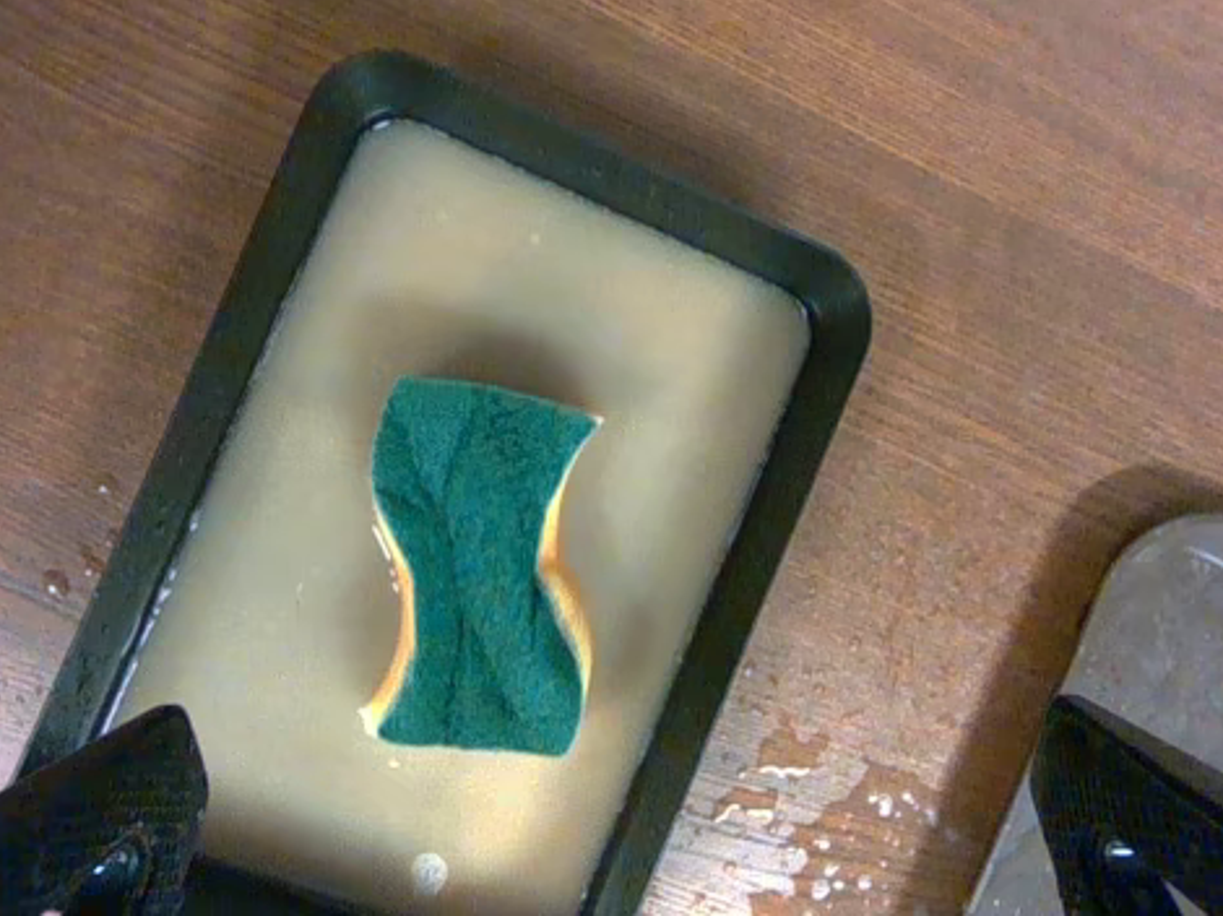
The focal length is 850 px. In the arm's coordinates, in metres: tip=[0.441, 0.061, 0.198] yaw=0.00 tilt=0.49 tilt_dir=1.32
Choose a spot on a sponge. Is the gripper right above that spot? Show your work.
Sponge: at (480, 443)
Where the gripper would land: (549, 563)
Error right in the picture ≈ -0.022 m
Error up in the picture ≈ 0.038 m
Picture right, in the arm's axes = (cos(yaw), sin(yaw)) = (cos(0.00), sin(0.00)) = (1.000, 0.000)
Picture up, in the arm's axes = (-sin(yaw), cos(yaw)) = (0.000, 1.000)
Move = error right × picture right + error up × picture up = -0.022 × (1.000, 0.000) + 0.038 × (0.000, 1.000) = (-0.022, 0.038) m
Goal = tip + move = (0.441, 0.061) + (-0.022, 0.038) = (0.419, 0.099) m
Length of the move = √((-0.022)² + 0.038²) = 0.044 m
Lined up (within 0.02 m)? 0.044 ≥ 0.02, so no
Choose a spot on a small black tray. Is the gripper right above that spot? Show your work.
Small black tray: at (381, 87)
Where the gripper would land: (549, 563)
Error right in the picture ≈ -0.055 m
Error up in the picture ≈ 0.152 m
Picture right, in the arm's axes = (cos(yaw), sin(yaw)) = (cos(0.00), sin(0.00)) = (1.000, 0.000)
Picture up, in the arm's axes = (-sin(yaw), cos(yaw)) = (0.000, 1.000)
Move = error right × picture right + error up × picture up = -0.055 × (1.000, 0.000) + 0.152 × (0.000, 1.000) = (-0.055, 0.152) m
Goal = tip + move = (0.441, 0.061) + (-0.055, 0.152) = (0.386, 0.213) m
Length of the move = √((-0.055)² + 0.152²) = 0.162 m
Lined up (within 0.02 m)? 0.162 ≥ 0.02, so no
